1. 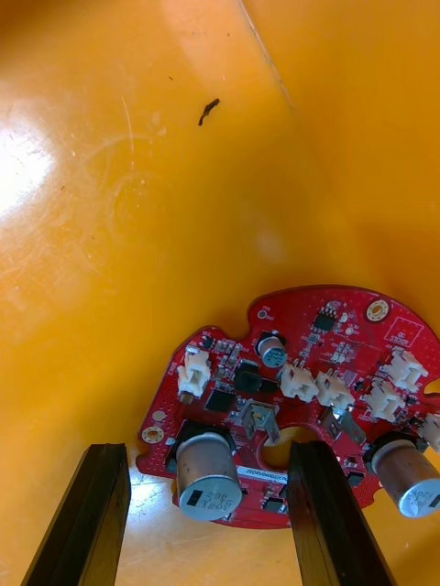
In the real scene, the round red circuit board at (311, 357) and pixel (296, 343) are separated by 0.6 centimetres, point to point.
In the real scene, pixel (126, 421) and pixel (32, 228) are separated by 5.9 centimetres, point to point.
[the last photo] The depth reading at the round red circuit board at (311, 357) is 9.5 centimetres.
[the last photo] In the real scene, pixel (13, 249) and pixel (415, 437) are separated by 12.8 centimetres, point to point.
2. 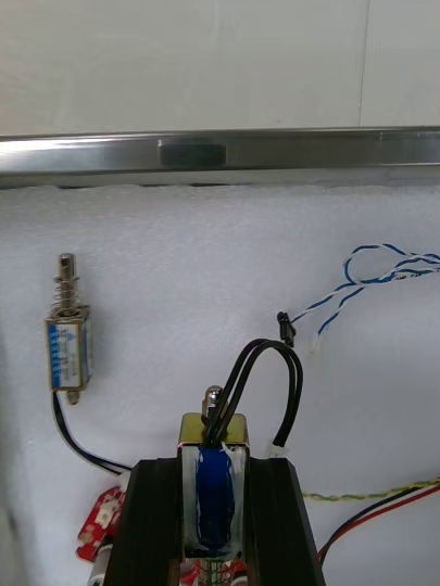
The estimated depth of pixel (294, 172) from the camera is 14.4 centimetres.
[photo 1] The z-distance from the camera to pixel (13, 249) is 8.7 centimetres.
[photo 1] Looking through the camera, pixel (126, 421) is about 10.4 centimetres away.
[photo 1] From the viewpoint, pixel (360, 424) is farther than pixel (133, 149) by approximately 2.1 centimetres.
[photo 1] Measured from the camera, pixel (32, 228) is 8.7 centimetres away.
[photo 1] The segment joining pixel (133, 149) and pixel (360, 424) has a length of 10.0 centimetres.
